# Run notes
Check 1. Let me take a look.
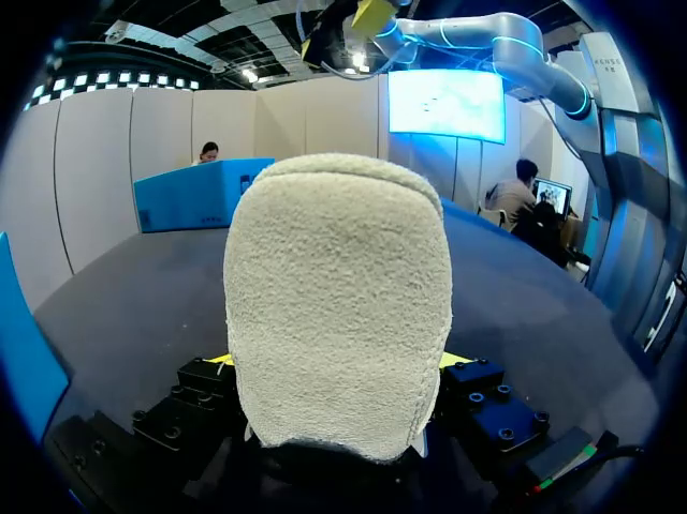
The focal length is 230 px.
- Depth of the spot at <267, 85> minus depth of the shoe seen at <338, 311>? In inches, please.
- Depth-wise, the spot at <267, 85> exceeds the shoe seen at <338, 311> by 154.1 inches.
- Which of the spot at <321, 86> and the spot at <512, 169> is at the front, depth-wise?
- Looking at the spot at <321, 86> and the spot at <512, 169>, the camera sits closer to the spot at <512, 169>.
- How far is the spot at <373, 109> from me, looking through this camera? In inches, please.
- Relative to the camera, the spot at <373, 109> sits at a depth of 75.3 inches.
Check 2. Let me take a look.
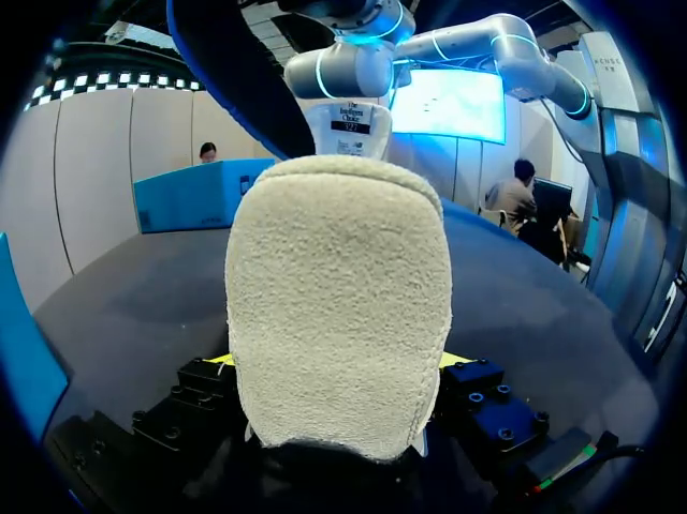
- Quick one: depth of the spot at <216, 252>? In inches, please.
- In this image, the depth of the spot at <216, 252> is roughly 12.2 inches.
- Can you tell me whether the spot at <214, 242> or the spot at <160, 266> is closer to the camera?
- In the comparison between the spot at <214, 242> and the spot at <160, 266>, the closer to the camera is the spot at <160, 266>.
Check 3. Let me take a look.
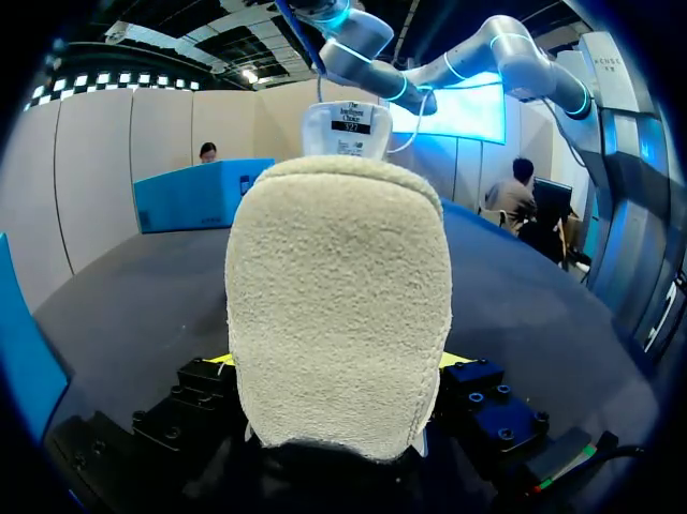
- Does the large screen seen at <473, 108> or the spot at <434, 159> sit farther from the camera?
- Of the large screen seen at <473, 108> and the spot at <434, 159>, the one with the larger depth is the spot at <434, 159>.
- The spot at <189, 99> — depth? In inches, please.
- Along the camera's viewing axis, the spot at <189, 99> is 60.8 inches out.
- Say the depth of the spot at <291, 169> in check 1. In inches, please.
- The distance from the camera to the spot at <291, 169> in check 1 is 1.8 inches.
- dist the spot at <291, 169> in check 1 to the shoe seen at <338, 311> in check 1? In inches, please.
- The distance of the spot at <291, 169> in check 1 from the shoe seen at <338, 311> in check 1 is about 1.3 inches.
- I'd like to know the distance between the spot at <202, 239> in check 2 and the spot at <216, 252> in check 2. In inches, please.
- From the spot at <202, 239> in check 2 to the spot at <216, 252> in check 2 it is 3.8 inches.
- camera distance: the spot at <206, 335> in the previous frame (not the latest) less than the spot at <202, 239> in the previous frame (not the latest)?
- Yes.
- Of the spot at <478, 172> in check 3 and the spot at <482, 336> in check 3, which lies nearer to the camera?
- The nearer to the camera, of the spot at <478, 172> in check 3 and the spot at <482, 336> in check 3, is the spot at <482, 336> in check 3.
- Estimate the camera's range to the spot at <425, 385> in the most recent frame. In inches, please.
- The spot at <425, 385> in the most recent frame is at a depth of 1.9 inches.
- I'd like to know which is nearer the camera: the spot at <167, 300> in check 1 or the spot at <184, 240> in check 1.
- Looking at the spot at <167, 300> in check 1 and the spot at <184, 240> in check 1, what sits nearer the lens is the spot at <167, 300> in check 1.
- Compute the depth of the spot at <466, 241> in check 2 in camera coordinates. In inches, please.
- Looking through the camera, the spot at <466, 241> in check 2 is about 14.7 inches away.
